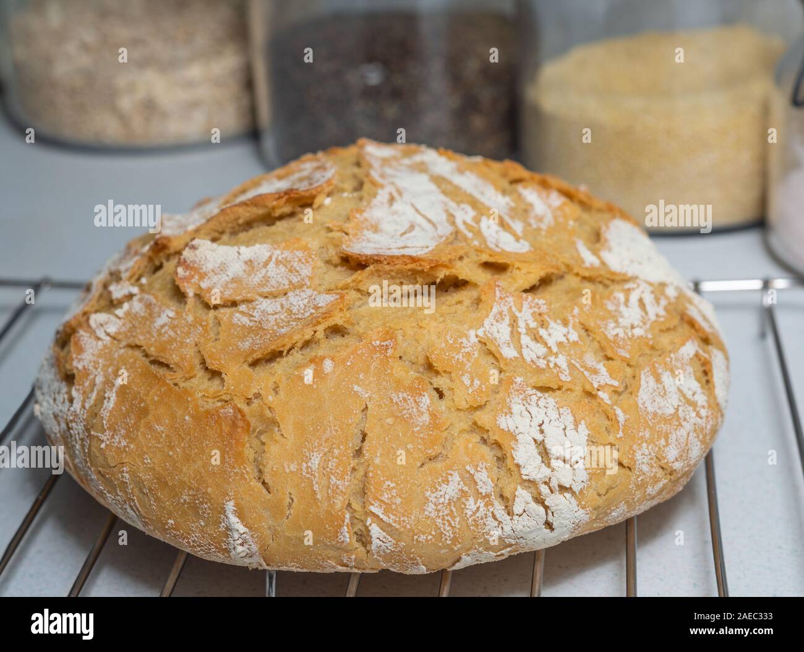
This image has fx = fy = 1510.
**the depth at the loaf of bread located at (383, 367)?
A: 12.5 inches
B: 32.9 inches
C: 20.3 inches
D: 53.4 inches**
C: 20.3 inches

**Before I go further, how long is the loaf of bread located at (383, 367)?
A: 45.3 inches
B: 20.7 inches
C: 9.4 inches
D: 4.3 inches**
C: 9.4 inches

